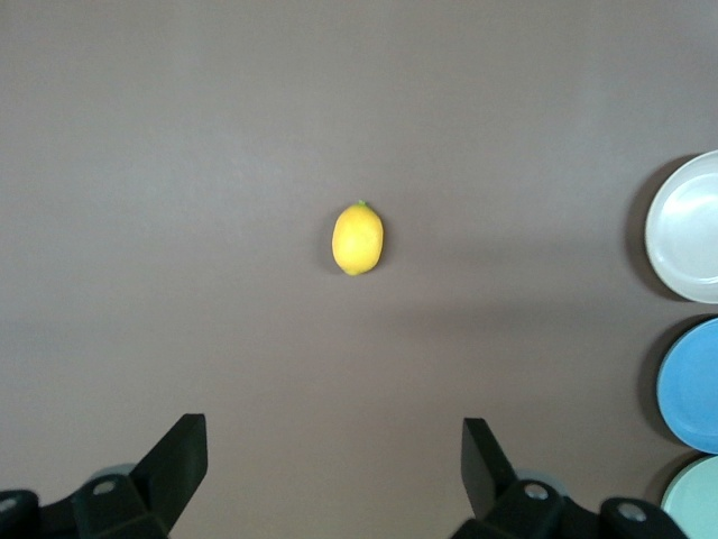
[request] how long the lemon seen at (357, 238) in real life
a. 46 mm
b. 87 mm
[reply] b
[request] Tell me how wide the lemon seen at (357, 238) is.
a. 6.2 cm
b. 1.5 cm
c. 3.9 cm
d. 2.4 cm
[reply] a
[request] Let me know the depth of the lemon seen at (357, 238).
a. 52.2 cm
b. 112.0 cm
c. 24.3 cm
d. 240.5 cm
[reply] a
